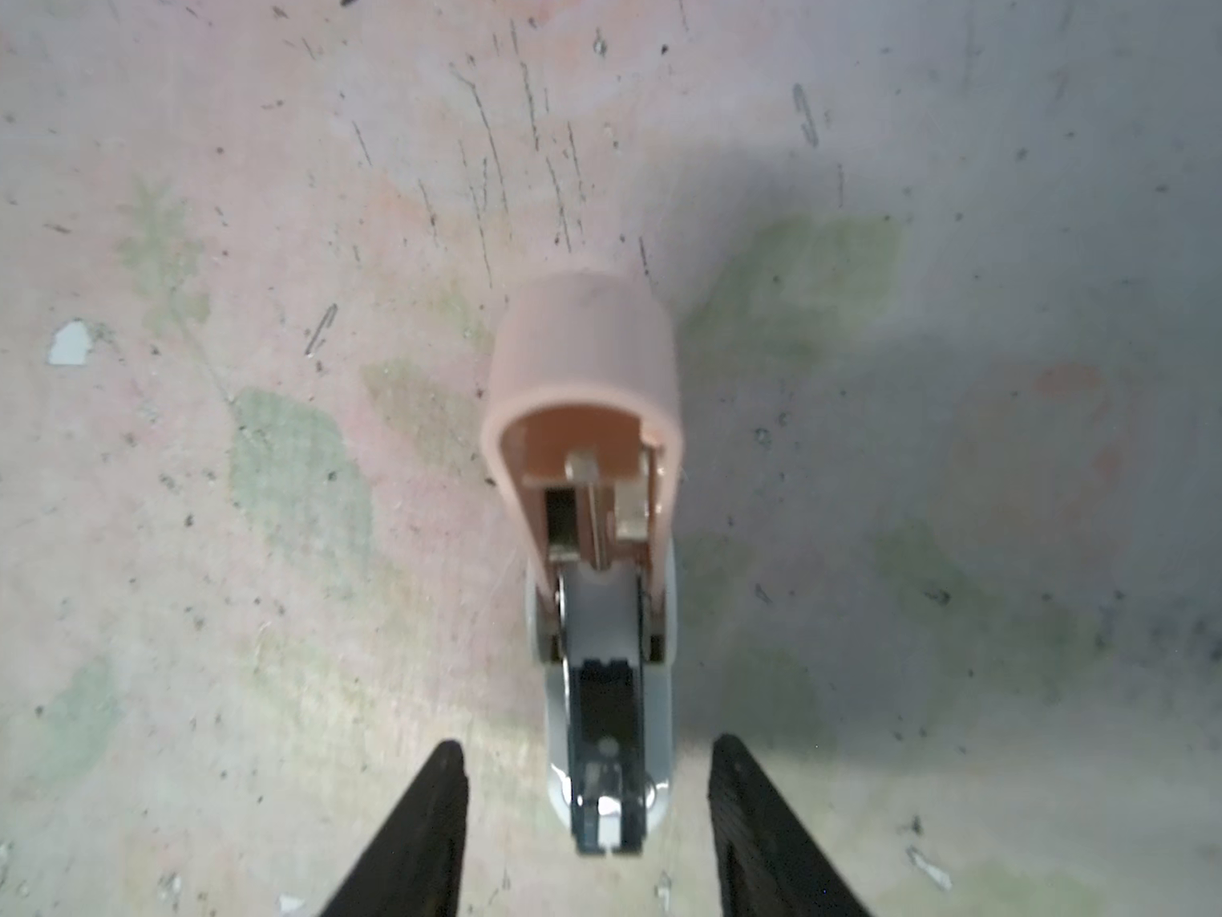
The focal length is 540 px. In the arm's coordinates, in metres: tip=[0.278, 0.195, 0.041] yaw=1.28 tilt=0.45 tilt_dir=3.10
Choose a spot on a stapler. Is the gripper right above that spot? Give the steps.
Stapler: at (613, 698)
Where the gripper would land: (581, 735)
Error right in the picture ~ 0.006 m
Error up in the picture ~ 0.007 m
Picture right, in the arm's axes = (cos(yaw), sin(yaw)) = (cos(1.28), sin(1.28)) = (0.287, 0.958)
Picture up, in the arm's axes = (-sin(yaw), cos(yaw)) = (-0.958, 0.287)
Move = error right * picture right + error up * picture up = 0.006 * (0.287, 0.958) + 0.007 * (-0.958, 0.287) = (-0.005, 0.008) m
Goal = tip + move = (0.278, 0.195) + (-0.005, 0.008) = (0.273, 0.203) m
Length of the move = sqrt((-0.005)**2 + 0.008**2) = 0.009 m
Lined up (within 0.02 m)? 0.009 < 0.02, so yes
